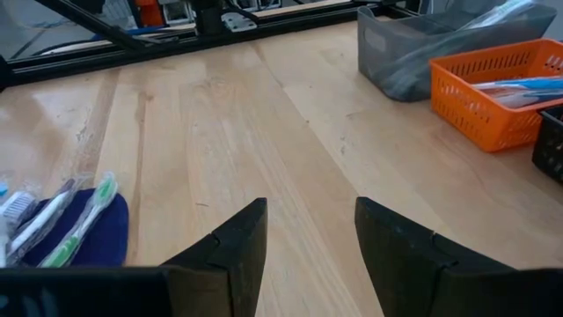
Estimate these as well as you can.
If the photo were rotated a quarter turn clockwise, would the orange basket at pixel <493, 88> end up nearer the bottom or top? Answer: bottom
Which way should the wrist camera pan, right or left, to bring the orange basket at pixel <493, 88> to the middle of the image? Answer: right
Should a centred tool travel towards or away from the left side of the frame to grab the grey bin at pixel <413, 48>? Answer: away from
